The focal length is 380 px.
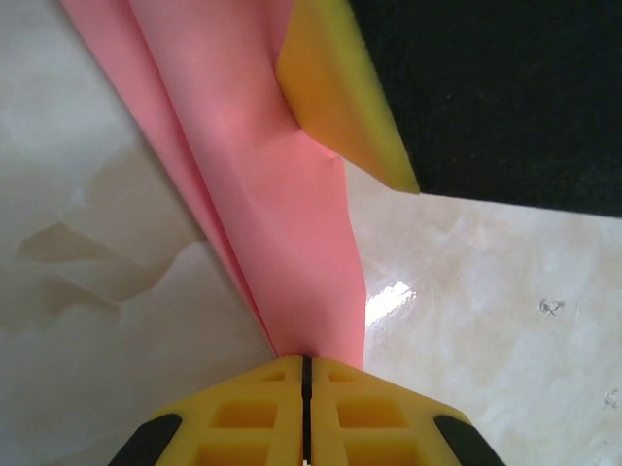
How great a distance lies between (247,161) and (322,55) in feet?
0.104

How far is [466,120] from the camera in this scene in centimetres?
4.7

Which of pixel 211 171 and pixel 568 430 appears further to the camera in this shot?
pixel 568 430

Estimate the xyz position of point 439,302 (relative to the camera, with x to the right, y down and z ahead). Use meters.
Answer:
(0.039, 0.019, 0.110)

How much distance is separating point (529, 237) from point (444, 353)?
0.047 metres

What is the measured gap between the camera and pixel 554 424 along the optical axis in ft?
0.442

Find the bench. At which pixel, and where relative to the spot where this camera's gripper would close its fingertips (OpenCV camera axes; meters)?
[486,281], offset (0.055, -0.021, 0.022)

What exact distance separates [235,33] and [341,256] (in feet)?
0.181

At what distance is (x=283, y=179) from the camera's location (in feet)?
0.284

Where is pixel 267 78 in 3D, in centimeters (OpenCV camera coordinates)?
(-0.8, -3.4, 8.3)

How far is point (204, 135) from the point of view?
0.255ft

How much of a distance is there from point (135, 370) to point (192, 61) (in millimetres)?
65

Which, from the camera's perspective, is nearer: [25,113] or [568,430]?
[25,113]

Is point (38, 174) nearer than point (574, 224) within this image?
Yes

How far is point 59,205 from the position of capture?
2.89 inches

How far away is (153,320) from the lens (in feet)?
0.268

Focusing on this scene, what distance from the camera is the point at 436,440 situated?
5.7cm

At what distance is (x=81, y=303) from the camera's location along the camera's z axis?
0.250ft
